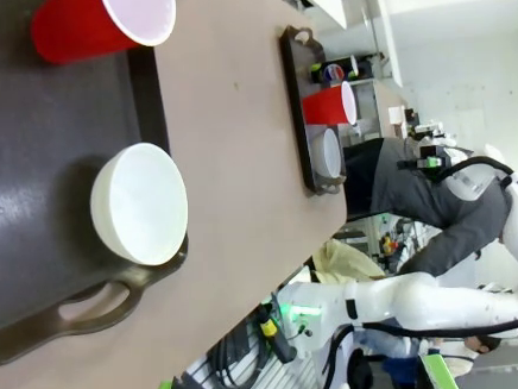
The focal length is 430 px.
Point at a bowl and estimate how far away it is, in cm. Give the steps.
Location: (139, 207)
Edge pixels: (139, 143), (139, 263)
Size in pixels = 263 − 143 = 120 px
Real size ≈ 10.8 cm
Depth = focal length × real size / size in pixels = 430 × 10.8 / 120 = 38.7 cm
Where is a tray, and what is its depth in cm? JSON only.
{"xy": [18, 132], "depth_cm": 31.1}
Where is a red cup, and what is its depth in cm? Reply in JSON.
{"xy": [89, 19], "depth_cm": 27.1}
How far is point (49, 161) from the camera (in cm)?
34.3
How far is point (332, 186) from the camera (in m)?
1.061
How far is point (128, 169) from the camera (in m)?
0.377
